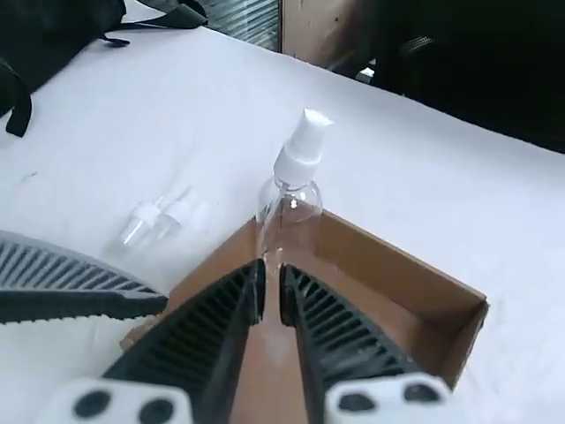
Input: depth of the surface at <267, 390>
A: 37.0 centimeters B: 25.9 centimeters C: 18.2 centimeters D: 12.7 centimeters
Output: B
Input: Is the surface at <124, 331> nearer to the point the photo was taken from than the surface at <171, 111>?
A: Yes B: No
Output: A
Input: What depth does the camera see the surface at <531, 105> at?
A: 7.1 centimeters B: 13.5 centimeters C: 48.8 centimeters D: 25.7 centimeters
Output: C
